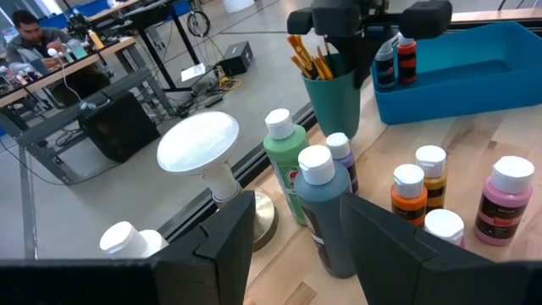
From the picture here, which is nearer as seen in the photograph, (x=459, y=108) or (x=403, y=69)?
(x=459, y=108)

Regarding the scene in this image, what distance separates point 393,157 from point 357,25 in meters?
0.216

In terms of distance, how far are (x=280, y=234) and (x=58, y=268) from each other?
35.1 cm

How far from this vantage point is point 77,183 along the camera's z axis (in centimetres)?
243.7

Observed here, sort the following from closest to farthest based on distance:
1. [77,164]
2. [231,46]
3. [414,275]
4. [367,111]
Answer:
[414,275], [367,111], [77,164], [231,46]

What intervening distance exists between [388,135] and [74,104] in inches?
103.29

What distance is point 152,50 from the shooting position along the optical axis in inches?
112.65

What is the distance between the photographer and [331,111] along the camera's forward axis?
1.313 ft

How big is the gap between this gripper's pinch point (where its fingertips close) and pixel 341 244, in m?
0.174

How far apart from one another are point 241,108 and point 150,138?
907mm

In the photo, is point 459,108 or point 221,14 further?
point 221,14

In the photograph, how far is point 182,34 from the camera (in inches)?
125.22

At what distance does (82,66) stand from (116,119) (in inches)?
21.22

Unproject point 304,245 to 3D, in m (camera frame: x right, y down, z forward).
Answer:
(0.040, 0.115, 0.349)

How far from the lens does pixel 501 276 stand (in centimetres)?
4.0

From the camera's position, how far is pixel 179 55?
3.982 meters

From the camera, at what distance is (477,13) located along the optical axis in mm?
669

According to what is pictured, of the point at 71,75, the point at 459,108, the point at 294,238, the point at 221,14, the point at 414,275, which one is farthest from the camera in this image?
the point at 221,14

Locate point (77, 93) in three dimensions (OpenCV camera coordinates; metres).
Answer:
(-1.738, -0.545, 2.409)

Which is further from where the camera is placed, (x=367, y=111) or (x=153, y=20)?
(x=153, y=20)

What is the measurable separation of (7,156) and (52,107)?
172.4 centimetres

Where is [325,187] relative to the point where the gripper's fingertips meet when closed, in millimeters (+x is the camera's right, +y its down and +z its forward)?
(33, 8, 117)

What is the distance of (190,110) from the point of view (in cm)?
288.1

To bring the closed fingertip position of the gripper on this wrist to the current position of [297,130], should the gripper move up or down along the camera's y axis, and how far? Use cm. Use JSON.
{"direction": "up", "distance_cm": 4.5}

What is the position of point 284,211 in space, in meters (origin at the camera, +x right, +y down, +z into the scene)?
(0.017, 0.082, 0.400)

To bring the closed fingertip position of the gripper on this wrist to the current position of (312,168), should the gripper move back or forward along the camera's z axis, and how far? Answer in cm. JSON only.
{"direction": "forward", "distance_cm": 10.8}

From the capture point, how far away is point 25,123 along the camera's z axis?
2.219 m
